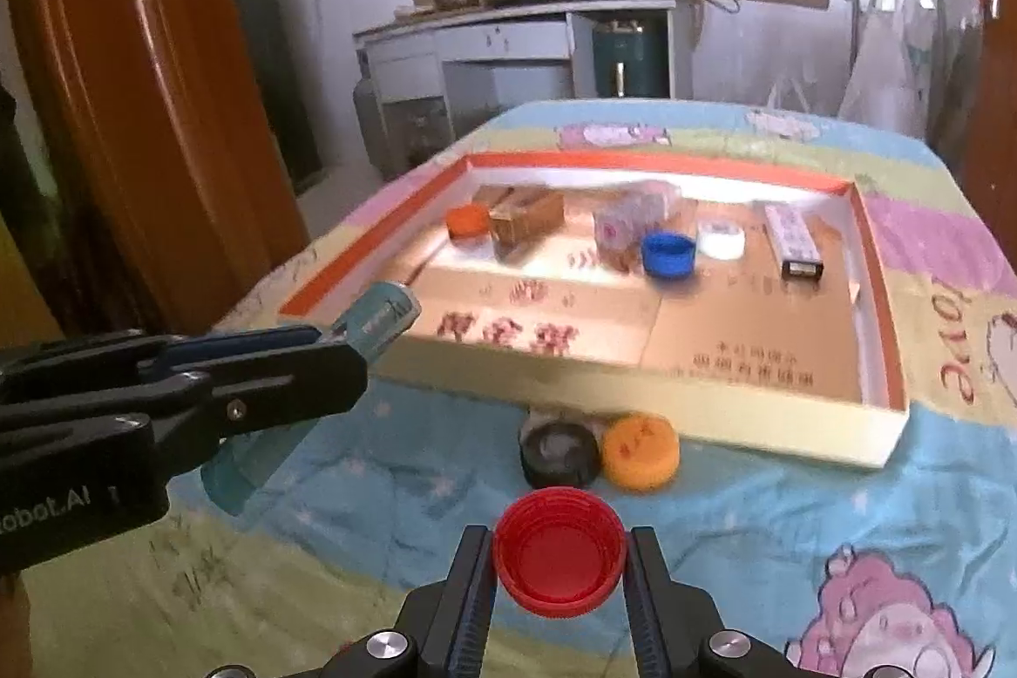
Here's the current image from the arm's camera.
The depth of the red cap at (561, 543) relative to the orange lid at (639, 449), from the camera's perspective: closer.
The side of the image the sheep-print cloth at (972, 562) must move toward to reach the orange lid is the left.
Left/right direction to push the sheep-print cloth at (972, 562) to the cardboard tray at (711, 405): left.
In camera directions, the cardboard tray at (711, 405) must be moved to the red cap at (561, 543) by 0.055 meters left, 0.031 meters down and 0.075 meters back.
